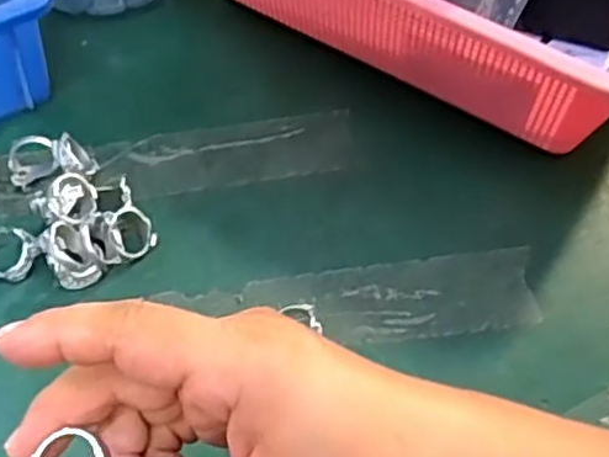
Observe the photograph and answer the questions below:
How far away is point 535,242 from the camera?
394mm

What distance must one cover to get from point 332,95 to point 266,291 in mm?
146

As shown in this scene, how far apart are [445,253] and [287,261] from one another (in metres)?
0.080

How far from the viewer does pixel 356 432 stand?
0.201 metres

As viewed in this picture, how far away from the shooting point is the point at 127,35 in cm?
46.0

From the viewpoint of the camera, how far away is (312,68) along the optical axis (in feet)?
1.523

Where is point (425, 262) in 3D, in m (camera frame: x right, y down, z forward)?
(0.060, 0.017, 0.379)

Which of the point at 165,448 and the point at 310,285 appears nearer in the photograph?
the point at 165,448

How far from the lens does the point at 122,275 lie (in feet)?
1.163

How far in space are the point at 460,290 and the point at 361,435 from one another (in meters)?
0.182

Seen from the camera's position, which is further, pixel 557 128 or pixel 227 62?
pixel 227 62

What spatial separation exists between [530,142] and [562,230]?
0.055 metres

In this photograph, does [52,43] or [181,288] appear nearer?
[181,288]

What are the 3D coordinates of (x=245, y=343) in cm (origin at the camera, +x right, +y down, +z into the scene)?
(-1.6, 3.1, 20.0)

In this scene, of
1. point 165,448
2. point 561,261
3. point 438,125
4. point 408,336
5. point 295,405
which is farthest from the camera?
point 438,125

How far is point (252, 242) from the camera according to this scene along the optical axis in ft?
1.230

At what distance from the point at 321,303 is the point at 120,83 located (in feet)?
0.614

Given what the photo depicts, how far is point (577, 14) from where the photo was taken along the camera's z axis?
449 millimetres

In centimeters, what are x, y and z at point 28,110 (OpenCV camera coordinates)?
(-15.5, -6.6, 41.2)

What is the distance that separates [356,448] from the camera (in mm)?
199

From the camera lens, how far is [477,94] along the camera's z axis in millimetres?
418

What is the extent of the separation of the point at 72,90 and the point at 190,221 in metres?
0.122

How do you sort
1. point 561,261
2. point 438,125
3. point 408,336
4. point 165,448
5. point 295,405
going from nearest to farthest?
point 295,405
point 165,448
point 408,336
point 561,261
point 438,125
